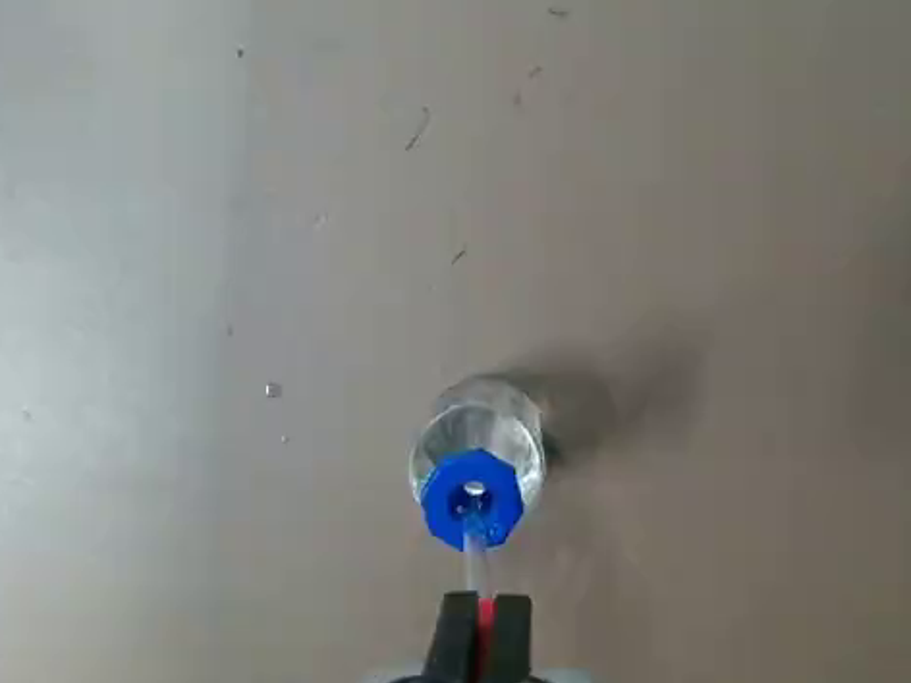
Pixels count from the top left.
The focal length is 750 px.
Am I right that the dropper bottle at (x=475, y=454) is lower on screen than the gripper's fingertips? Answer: No.
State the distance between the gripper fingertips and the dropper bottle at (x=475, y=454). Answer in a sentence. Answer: The dropper bottle at (x=475, y=454) sits 111mm from the gripper's fingertips.
